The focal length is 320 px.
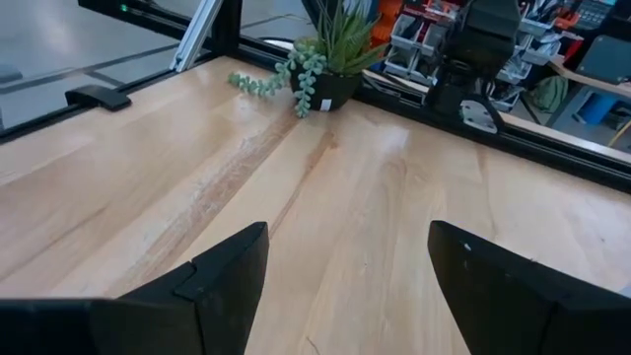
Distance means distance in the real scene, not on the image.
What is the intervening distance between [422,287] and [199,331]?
20.9 centimetres

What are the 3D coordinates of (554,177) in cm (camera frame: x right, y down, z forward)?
(32.3, -0.2, 42.8)

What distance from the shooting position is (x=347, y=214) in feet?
0.92

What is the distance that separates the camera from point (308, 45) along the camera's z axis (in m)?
0.39

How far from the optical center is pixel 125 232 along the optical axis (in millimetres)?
217

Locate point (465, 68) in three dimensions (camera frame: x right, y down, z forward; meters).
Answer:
(0.204, -0.152, 0.432)

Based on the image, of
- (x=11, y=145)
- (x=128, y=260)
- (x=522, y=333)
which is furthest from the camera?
(x=11, y=145)

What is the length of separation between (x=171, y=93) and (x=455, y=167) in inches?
14.10

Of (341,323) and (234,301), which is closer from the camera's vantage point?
(234,301)

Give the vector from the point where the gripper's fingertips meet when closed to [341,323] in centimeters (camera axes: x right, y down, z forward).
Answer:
(0.5, 7.2, 9.1)

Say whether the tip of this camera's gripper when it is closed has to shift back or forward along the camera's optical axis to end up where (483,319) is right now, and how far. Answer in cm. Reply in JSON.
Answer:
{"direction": "back", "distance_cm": 3.2}

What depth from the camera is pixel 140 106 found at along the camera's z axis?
1.129 feet

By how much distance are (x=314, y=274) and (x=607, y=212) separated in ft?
1.29

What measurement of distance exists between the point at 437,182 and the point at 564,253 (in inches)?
5.29

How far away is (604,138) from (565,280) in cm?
389.8

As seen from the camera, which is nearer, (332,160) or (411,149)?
(332,160)

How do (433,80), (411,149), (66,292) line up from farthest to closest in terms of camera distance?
(433,80), (411,149), (66,292)

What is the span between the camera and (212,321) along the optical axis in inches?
2.55

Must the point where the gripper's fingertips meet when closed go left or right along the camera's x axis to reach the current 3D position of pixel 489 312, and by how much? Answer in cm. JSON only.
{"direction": "right", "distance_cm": 3.0}

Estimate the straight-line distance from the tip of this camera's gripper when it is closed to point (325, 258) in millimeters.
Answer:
135

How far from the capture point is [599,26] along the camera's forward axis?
5.055 feet

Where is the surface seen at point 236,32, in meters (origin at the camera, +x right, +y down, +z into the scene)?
(-0.126, -0.231, 0.496)

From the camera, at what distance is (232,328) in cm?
7.5

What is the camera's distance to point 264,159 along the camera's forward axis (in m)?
0.32

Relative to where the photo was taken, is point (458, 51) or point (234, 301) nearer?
point (234, 301)

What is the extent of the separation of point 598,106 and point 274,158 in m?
4.04

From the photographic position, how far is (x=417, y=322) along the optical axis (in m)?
0.21
